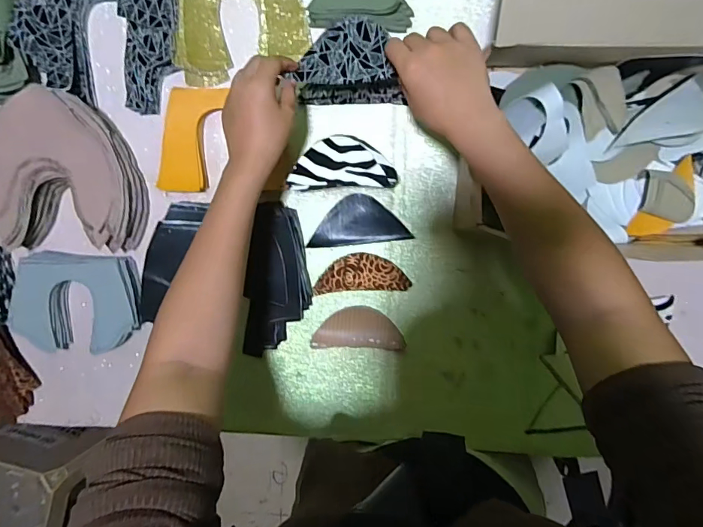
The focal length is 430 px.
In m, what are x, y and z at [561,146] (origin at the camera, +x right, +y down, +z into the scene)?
(0.240, -0.134, 0.489)

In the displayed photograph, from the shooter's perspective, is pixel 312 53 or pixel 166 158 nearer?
pixel 312 53

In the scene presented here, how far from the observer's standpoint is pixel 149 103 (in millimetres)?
538

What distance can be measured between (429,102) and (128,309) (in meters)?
0.428

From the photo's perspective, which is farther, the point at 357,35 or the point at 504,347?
the point at 504,347

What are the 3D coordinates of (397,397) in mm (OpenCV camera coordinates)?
(60, 174, 554)

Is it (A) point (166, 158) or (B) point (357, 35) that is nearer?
(B) point (357, 35)

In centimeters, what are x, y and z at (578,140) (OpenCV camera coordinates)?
(26.0, -14.1, 48.9)

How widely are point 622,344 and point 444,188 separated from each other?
29.0cm

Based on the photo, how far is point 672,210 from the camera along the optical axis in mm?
479

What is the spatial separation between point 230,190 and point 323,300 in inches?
8.57

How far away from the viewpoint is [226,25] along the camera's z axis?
1.747ft

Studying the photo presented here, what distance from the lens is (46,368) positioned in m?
0.573

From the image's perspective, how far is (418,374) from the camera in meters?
0.549

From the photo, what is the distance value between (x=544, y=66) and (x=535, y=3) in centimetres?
11.1

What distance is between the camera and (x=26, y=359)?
0.564 m

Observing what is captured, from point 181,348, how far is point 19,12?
469 millimetres

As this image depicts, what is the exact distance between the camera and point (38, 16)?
508 mm

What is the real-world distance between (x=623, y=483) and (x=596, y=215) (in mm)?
322

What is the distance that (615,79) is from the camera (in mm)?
482

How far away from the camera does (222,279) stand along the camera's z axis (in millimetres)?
376
